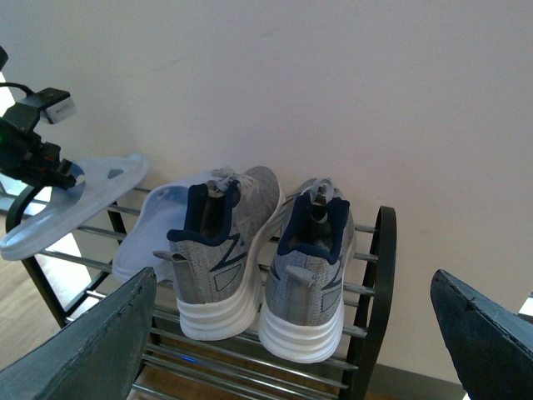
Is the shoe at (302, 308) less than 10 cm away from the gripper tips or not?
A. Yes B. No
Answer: B.
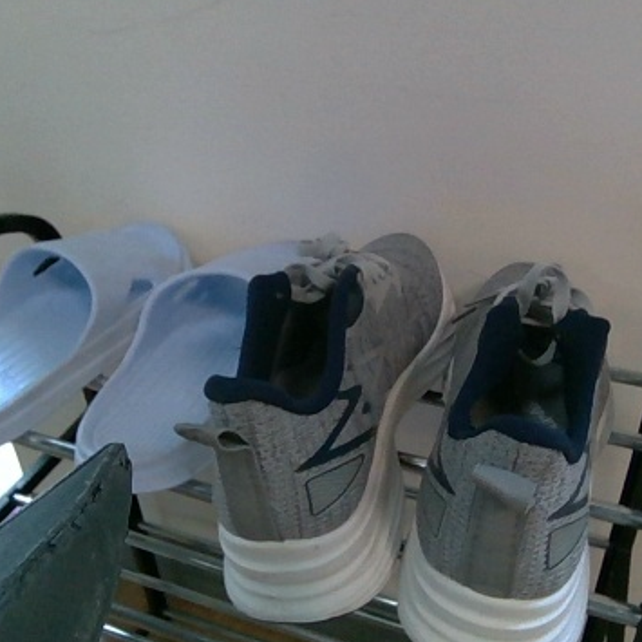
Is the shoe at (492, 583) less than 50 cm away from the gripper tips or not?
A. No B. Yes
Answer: B.
